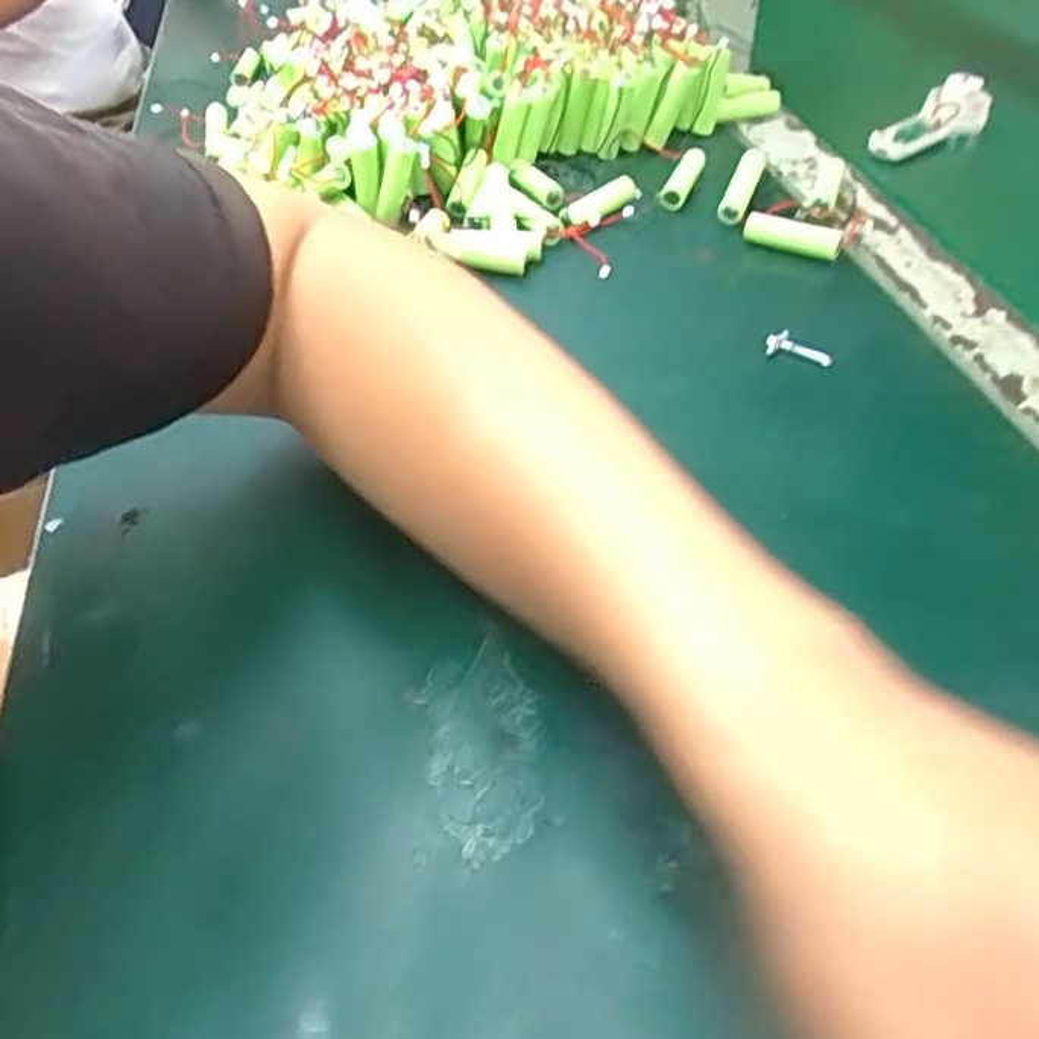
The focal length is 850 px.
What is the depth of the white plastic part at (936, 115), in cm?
55.6
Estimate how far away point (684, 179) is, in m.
0.50
